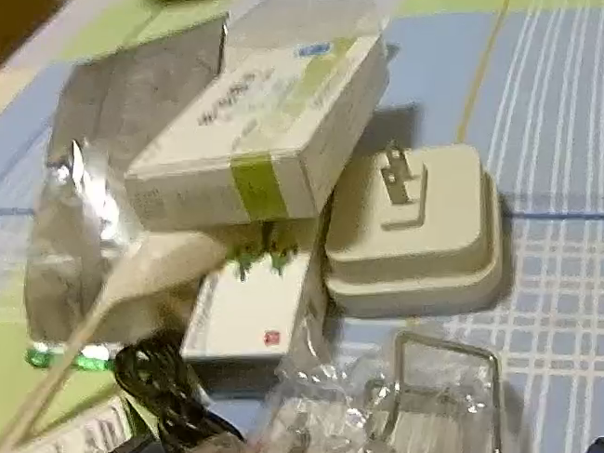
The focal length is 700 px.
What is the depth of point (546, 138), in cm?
29.3
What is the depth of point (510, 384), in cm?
21.4
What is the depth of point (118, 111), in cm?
28.5
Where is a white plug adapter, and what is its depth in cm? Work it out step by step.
Location: (413, 241)
Edge pixels: (328, 230), (502, 230)
Size in the image = 502 - 328 = 174 px
Actual size ≈ 6.1 cm
Distance from the camera = focal length * actual size / size in the image = 700 * 6.1 / 174 = 24.5 cm
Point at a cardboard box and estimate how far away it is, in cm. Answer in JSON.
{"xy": [264, 144], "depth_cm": 22.3}
